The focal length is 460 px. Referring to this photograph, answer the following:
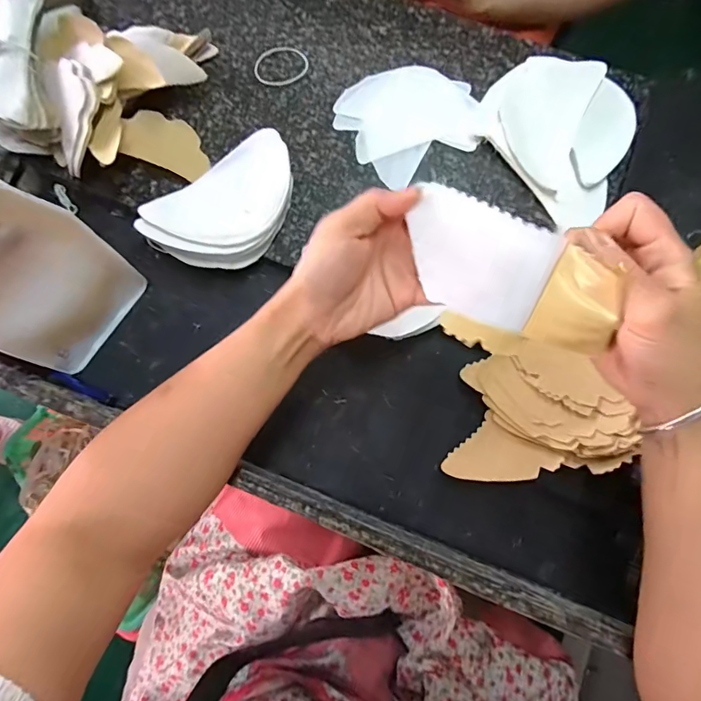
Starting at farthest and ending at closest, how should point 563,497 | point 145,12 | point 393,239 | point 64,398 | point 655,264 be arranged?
point 145,12
point 563,497
point 64,398
point 393,239
point 655,264

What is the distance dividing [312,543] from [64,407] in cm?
24.6

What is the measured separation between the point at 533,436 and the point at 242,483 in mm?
245

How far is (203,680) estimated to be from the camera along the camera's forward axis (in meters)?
0.403

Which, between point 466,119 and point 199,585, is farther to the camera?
point 466,119

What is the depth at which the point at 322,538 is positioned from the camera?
1.438 feet

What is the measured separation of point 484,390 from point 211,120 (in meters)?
0.384

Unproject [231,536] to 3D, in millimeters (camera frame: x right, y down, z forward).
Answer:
(-116, 182, 448)

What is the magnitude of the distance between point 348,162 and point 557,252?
0.282 metres

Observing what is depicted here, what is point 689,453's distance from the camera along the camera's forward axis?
253 millimetres

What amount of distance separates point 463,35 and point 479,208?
361 millimetres

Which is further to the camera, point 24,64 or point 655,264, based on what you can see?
point 24,64

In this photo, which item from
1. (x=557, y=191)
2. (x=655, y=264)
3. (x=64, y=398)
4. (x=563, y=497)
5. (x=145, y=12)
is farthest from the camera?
(x=145, y=12)

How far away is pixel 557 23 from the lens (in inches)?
24.41

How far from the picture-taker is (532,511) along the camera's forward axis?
403 mm

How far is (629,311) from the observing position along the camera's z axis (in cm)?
23.7

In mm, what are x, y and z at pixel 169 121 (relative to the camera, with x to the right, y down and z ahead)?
(-179, -227, 454)

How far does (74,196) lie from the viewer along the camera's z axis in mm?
468

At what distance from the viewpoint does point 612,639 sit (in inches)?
11.89

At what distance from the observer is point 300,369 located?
0.302 metres

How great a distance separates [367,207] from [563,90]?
0.338 m

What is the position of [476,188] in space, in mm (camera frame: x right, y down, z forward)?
(127, -164, 465)

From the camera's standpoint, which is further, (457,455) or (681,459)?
(457,455)
